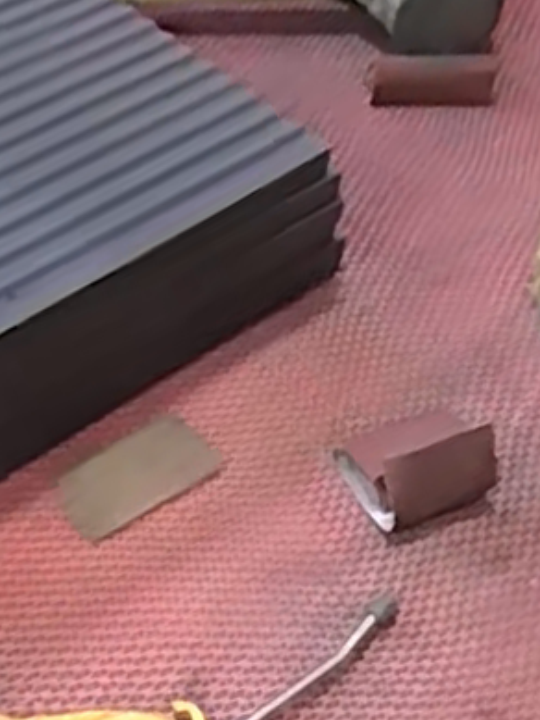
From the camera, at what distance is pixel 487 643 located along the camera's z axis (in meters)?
0.50

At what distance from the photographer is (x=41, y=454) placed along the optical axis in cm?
52.4

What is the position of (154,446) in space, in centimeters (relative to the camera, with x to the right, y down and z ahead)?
(-5.4, 4.0, 53.9)

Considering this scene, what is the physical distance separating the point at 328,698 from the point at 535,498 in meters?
0.15

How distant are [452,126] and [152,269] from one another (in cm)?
29.9

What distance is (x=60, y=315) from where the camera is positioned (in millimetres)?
477

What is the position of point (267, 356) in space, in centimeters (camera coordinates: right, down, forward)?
(-0.2, -0.2, 59.5)

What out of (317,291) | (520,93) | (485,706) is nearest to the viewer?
(485,706)

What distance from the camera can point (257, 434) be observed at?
55.4 cm

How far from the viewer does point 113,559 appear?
1.633 feet

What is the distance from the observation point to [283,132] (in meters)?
0.56

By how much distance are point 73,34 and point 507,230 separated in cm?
26.2

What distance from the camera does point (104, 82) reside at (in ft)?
1.87

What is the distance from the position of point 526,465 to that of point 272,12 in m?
0.37

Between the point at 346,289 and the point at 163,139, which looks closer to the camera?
the point at 163,139

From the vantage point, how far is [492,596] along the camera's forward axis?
0.51 m

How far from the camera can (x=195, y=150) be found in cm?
54.9

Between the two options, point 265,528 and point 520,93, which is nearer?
point 265,528

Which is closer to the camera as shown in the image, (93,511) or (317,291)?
(93,511)

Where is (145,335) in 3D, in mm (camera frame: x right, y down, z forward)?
(-56, -11, 526)

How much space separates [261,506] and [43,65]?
236mm

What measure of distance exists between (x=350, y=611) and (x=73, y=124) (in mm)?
254

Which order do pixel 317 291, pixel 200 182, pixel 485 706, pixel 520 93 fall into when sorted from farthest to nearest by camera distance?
1. pixel 520 93
2. pixel 317 291
3. pixel 200 182
4. pixel 485 706
